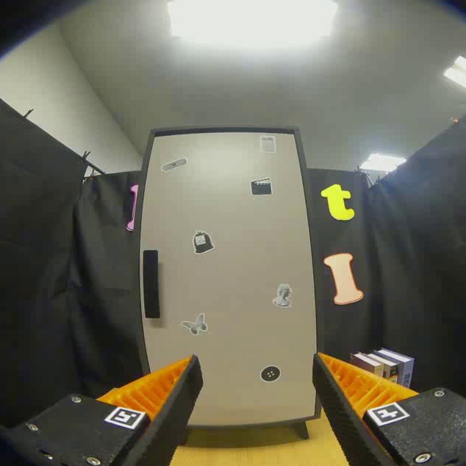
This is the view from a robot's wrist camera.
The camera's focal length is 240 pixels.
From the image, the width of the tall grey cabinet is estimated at 34 centimeters.
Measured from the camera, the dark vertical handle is 42 centimeters away.
